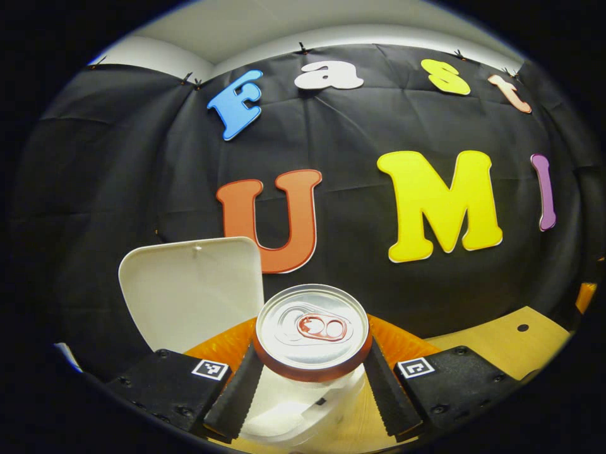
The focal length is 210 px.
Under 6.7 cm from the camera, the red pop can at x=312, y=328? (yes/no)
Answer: no
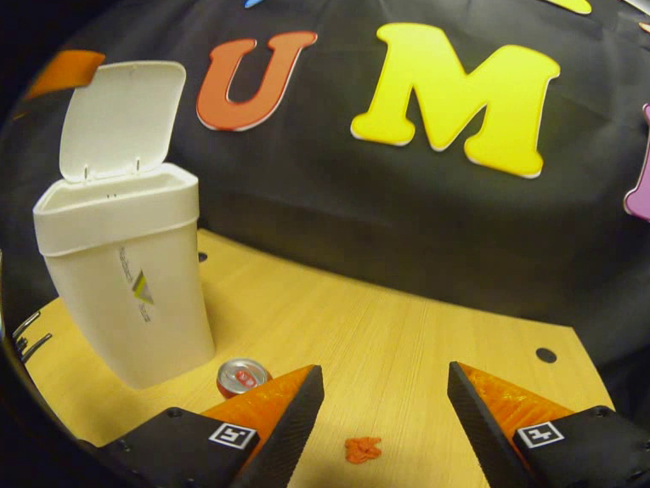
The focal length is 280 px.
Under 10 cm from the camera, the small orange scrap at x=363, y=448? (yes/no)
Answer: no
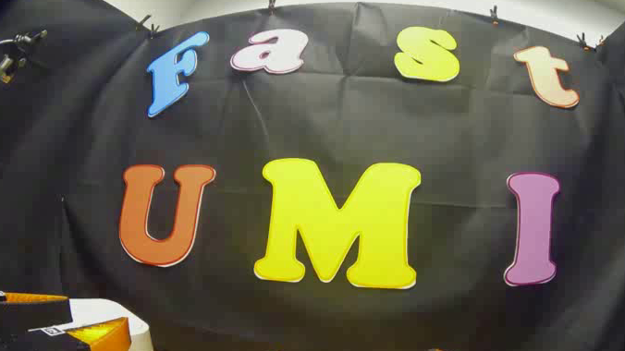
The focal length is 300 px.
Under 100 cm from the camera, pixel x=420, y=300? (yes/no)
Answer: yes
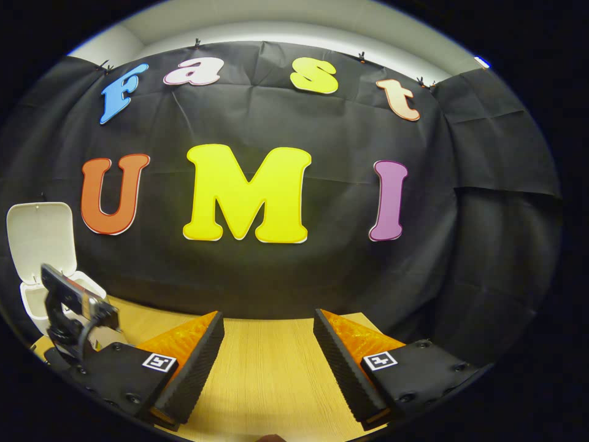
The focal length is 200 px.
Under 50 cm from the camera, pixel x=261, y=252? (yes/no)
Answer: no
